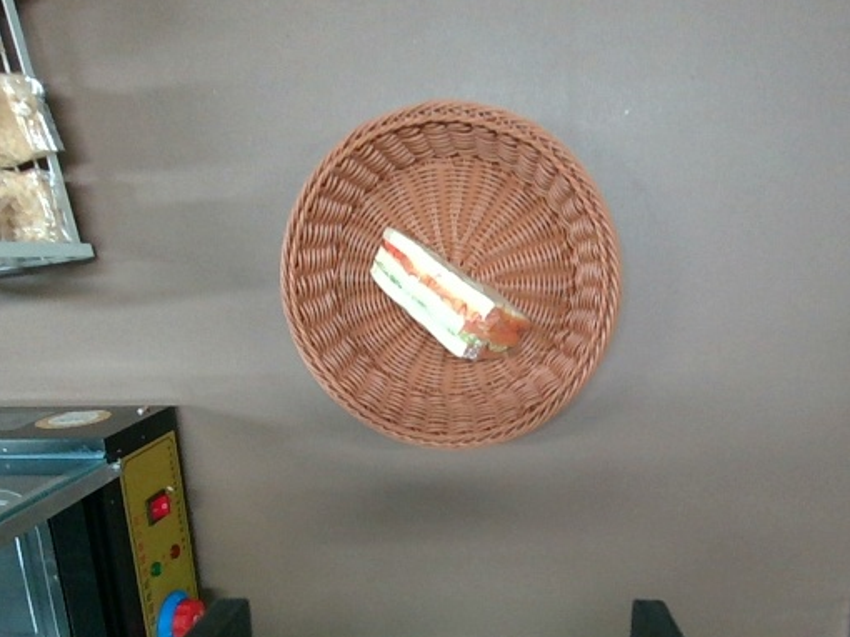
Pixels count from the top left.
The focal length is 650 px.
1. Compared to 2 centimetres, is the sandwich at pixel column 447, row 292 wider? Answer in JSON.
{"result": true}
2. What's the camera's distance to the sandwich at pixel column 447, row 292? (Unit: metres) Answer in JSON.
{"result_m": 0.514}
